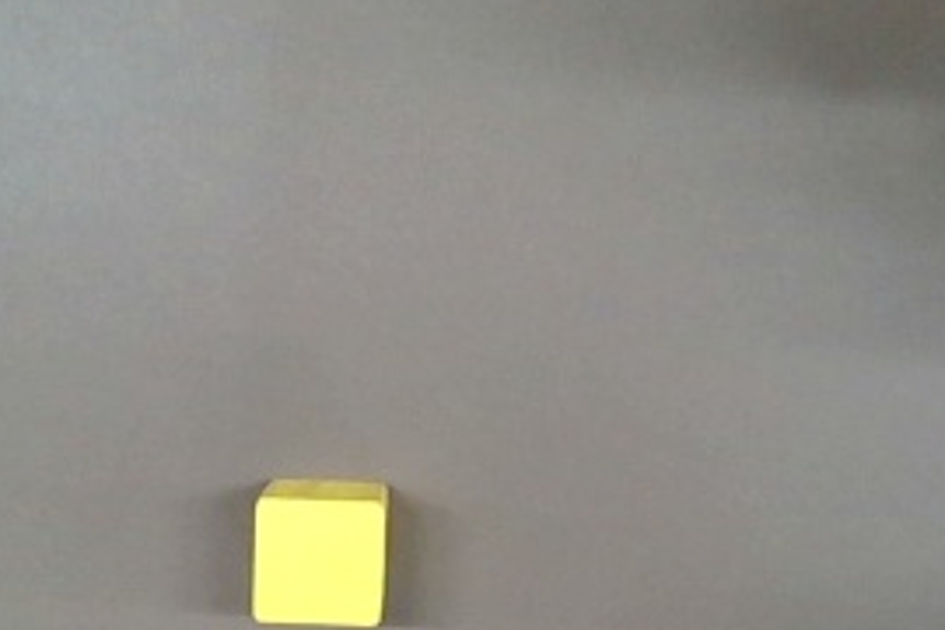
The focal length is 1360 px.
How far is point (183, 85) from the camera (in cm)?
54.8
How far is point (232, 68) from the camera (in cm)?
54.7
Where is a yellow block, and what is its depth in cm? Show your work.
Position in the image: (320, 530)
Edges: (253, 553), (386, 553)
Size in the image = 386 - 253 = 133 px
Real size ≈ 5.1 cm
Distance = focal length · real size / size in the image = 1360 · 5.1 / 133 = 52.2 cm
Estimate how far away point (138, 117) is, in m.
0.551
